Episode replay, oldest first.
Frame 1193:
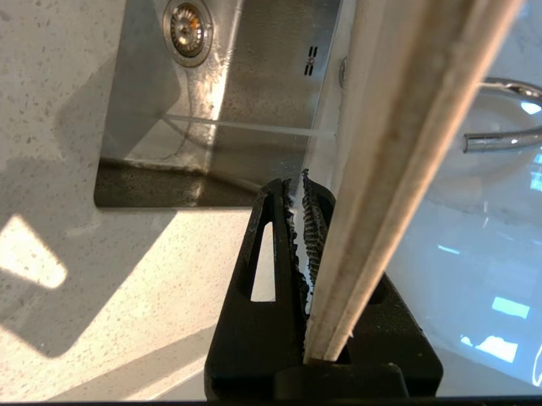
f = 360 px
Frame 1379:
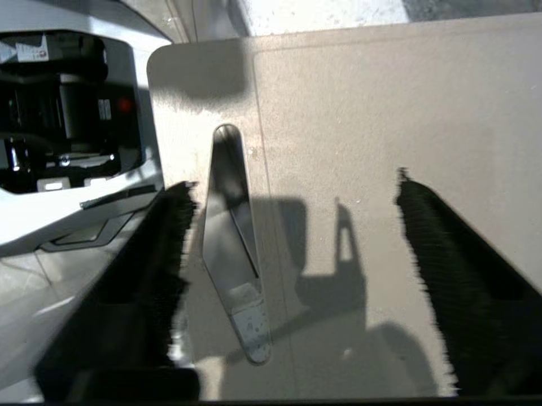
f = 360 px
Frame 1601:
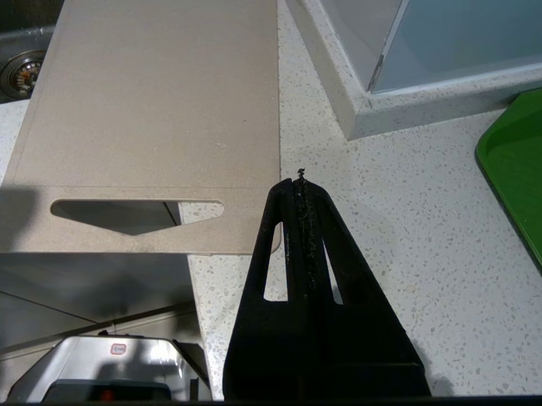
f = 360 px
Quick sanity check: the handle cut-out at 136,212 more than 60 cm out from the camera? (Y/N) N
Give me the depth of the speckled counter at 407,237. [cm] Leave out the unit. 29.9
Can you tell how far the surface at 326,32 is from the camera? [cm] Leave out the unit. 34.0
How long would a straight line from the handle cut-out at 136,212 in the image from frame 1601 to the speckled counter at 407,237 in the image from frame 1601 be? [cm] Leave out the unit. 23.3
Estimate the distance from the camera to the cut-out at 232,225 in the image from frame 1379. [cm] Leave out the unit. 22.5
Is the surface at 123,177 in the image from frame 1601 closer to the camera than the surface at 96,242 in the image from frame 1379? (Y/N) Y
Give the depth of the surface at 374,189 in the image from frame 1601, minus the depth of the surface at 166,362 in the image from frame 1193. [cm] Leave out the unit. -5.6
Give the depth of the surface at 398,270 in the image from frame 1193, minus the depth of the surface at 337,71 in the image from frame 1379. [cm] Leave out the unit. 42.0
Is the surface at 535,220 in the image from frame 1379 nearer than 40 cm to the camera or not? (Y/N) Y
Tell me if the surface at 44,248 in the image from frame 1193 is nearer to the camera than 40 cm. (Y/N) Y
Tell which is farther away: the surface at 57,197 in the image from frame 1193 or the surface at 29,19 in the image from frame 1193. surface at 57,197 in the image from frame 1193
